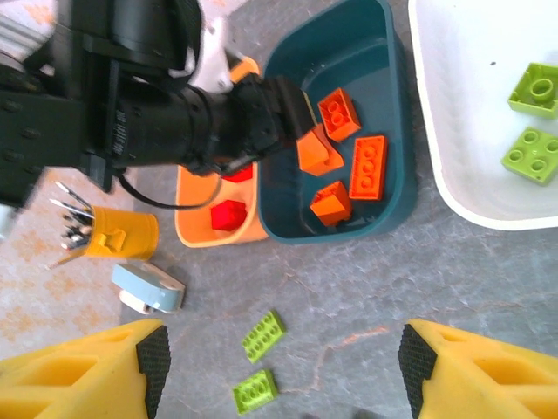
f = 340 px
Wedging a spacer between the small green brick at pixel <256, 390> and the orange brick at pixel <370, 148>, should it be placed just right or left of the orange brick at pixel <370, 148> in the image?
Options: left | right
left
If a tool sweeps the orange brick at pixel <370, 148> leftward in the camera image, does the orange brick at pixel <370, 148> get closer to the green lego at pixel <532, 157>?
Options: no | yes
no
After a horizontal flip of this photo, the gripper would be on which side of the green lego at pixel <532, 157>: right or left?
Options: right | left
right
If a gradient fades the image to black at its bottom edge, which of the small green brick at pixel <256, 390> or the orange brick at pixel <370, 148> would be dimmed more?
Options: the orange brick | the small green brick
the small green brick
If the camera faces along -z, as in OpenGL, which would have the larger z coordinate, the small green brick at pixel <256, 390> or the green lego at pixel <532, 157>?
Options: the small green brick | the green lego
the green lego
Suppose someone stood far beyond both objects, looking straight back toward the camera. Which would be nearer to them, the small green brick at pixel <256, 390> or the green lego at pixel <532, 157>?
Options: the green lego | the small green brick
the small green brick
